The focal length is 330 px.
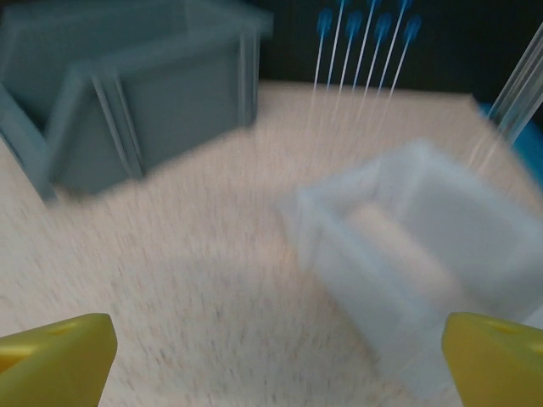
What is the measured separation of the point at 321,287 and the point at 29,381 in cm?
21.1

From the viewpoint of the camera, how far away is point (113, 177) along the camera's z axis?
1.002ft

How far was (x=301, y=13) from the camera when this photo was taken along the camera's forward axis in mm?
407

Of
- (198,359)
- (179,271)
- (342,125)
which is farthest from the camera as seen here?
(342,125)

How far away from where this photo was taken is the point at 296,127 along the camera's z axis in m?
0.397

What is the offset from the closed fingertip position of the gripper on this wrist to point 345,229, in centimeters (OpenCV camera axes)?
(4.1, -2.1, 10.2)

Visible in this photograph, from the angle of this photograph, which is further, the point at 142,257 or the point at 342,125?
the point at 342,125

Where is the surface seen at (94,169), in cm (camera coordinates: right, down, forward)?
(-15.4, -3.3, 28.5)

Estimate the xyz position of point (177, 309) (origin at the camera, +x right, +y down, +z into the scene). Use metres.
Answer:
(-0.068, 0.073, 0.236)

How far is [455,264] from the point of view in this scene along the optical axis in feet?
0.880

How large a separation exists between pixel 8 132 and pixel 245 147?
215mm

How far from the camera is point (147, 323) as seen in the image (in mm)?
228

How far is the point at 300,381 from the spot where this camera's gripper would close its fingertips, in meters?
0.138

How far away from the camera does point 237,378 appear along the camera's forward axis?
20.7cm

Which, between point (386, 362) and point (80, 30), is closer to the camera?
point (386, 362)

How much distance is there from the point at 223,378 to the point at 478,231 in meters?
0.204

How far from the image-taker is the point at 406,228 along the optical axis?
0.976ft

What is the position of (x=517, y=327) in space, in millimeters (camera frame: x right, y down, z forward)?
(58, 29, 78)

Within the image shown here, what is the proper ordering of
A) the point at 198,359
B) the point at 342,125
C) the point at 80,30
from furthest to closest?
the point at 342,125
the point at 80,30
the point at 198,359

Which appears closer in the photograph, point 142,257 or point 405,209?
point 142,257

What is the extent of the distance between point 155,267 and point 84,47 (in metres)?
0.252

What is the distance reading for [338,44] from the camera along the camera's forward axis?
0.432 meters

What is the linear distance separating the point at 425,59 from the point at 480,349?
457 millimetres

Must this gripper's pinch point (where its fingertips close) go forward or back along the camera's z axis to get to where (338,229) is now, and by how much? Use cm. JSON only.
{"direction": "forward", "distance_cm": 10.1}

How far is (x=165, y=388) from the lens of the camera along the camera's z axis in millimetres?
201

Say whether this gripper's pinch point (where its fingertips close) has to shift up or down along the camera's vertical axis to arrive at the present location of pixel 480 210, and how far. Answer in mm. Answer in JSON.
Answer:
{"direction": "up", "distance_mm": 32}

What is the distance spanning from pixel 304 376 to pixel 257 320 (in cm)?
4.7
